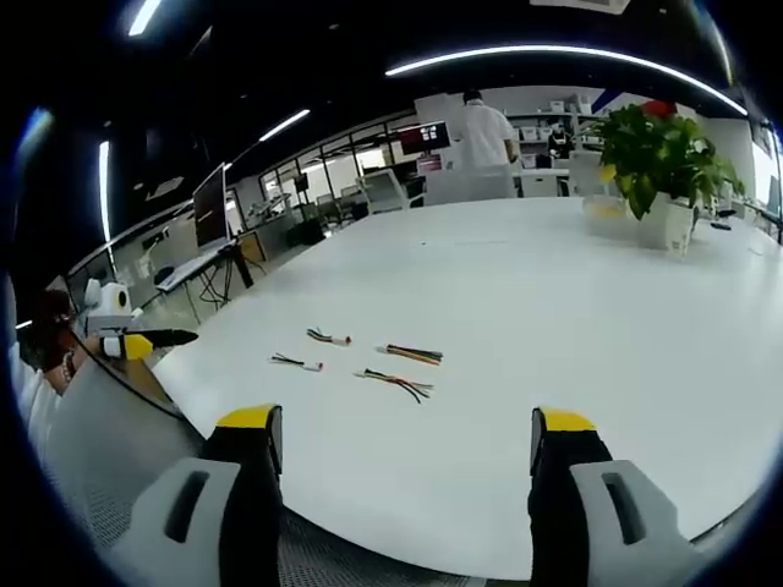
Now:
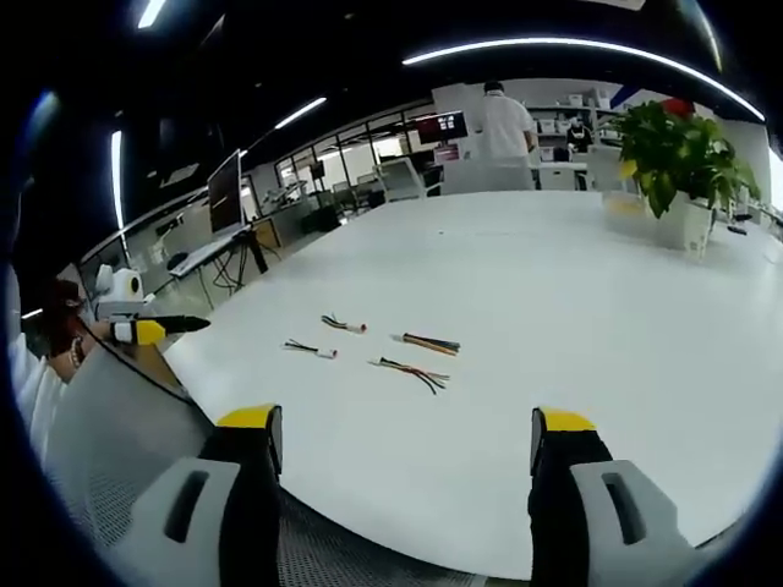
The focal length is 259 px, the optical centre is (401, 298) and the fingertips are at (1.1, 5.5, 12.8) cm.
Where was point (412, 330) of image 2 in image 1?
[395, 341]
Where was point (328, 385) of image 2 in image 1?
[316, 398]
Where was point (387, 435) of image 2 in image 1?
[375, 445]
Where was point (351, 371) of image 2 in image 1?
[338, 383]
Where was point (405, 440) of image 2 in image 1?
[393, 449]
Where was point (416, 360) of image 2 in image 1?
[400, 370]
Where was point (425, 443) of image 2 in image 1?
[412, 451]
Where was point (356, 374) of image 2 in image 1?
[343, 386]
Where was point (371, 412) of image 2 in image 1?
[358, 423]
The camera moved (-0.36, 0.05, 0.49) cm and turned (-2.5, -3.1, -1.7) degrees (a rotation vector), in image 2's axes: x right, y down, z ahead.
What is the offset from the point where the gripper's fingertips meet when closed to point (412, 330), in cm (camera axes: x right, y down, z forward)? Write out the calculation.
Match in image 1: (395, 341)
Lens distortion: small
Without the rotation = (395, 341) rotated by (2.5, 3.1, 1.7) degrees = (408, 329)
Parallax in x = 408 − 412 = -4 px, too small to triangulate
Depth ≈ 31.6 cm
Right of the camera = (x − centre x) × depth ÷ focal length = (412 − 401) × 31.6 ÷ 259 = 1.3 cm
Down from the camera = (y − centre y) × depth ÷ focal length = (330 − 298) × 31.6 ÷ 259 = 3.9 cm
From the fingertips = (right, down, depth) − fingertips = (1.3, 3.9, 31.6) − (1.1, 5.5, 12.8) = (0.2, -1.6, 18.8) cm
Between the fingers? no
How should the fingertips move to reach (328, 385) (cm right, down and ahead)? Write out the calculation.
Match in image 1: (316, 398)
Lens distortion: small
Without the rotation = (316, 398) rotated by (2.5, 3.1, 1.7) degrees = (330, 381)
Parallax in y = 381 − 385 = -4 px, too small to triangulate
Depth ≈ 26.2 cm
Right of the camera ≈ -7.9 cm
Down from the camera ≈ 9.5 cm
From the fingertips = (right, down, depth) − fingertips = (-7.9, 9.5, 26.2) − (1.1, 5.5, 12.8) = (-9.0, 4.0, 13.4) cm
Between the fingers? no
